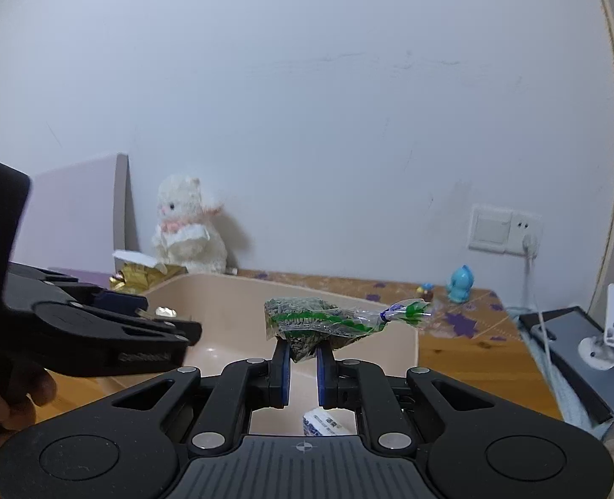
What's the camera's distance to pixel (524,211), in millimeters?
Its depth is about 542 millimeters.
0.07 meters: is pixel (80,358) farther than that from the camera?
Yes
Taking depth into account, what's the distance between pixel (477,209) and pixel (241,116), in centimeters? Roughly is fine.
~51 centimeters
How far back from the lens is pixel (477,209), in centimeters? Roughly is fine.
It's 57 centimeters away.
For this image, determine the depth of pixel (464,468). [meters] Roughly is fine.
The camera is 0.04 meters from pixel (464,468).
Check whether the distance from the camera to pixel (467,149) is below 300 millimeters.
No
